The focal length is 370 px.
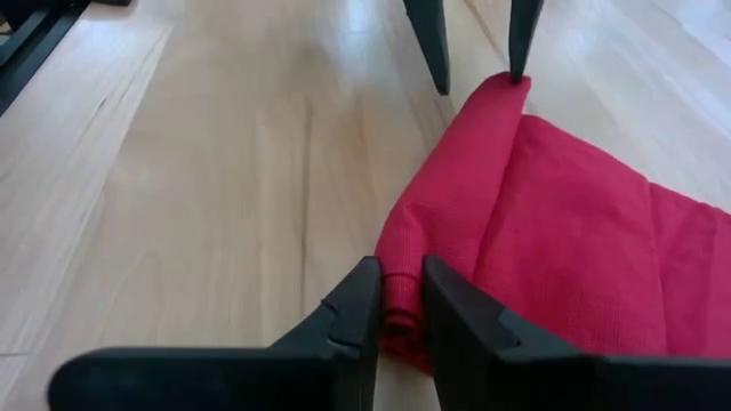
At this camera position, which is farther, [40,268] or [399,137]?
[399,137]

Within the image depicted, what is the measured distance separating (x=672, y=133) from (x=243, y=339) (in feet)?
0.740

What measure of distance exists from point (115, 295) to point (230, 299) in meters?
0.033

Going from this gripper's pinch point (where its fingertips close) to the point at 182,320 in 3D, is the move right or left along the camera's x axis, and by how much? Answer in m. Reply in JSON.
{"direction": "left", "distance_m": 0.064}

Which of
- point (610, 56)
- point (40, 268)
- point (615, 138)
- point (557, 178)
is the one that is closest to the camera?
point (40, 268)

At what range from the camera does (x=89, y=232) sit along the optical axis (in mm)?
119

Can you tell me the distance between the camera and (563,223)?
13.2cm

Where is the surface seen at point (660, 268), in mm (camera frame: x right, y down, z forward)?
(102, 22, 127)

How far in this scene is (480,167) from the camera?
0.437 feet

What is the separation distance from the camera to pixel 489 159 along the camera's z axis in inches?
5.41

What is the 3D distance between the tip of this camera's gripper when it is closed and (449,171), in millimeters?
40

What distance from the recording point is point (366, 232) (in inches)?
5.21

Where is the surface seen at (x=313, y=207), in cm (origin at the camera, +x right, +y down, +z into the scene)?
(-2.0, 0.0, 13.6)

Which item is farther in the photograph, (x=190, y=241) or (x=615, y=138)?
(x=615, y=138)

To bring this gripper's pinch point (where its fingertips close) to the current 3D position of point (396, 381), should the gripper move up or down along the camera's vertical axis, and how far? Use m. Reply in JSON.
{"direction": "down", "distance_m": 0.030}

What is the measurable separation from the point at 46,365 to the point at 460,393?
10.5 centimetres

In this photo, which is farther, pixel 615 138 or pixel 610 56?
pixel 610 56

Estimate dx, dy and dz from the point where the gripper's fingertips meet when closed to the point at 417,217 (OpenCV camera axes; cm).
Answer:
(0.5, -1.5, 0.4)

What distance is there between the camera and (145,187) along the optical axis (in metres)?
0.132

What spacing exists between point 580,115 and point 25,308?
23.7cm

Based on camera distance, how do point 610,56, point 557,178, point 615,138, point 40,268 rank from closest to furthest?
1. point 40,268
2. point 557,178
3. point 615,138
4. point 610,56

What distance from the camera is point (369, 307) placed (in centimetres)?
7.3

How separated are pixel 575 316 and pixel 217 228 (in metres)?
0.117

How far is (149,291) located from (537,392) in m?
0.108

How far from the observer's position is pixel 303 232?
0.130m

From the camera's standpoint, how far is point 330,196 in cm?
13.9

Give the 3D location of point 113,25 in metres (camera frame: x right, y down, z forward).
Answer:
(-0.126, -0.090, 0.183)
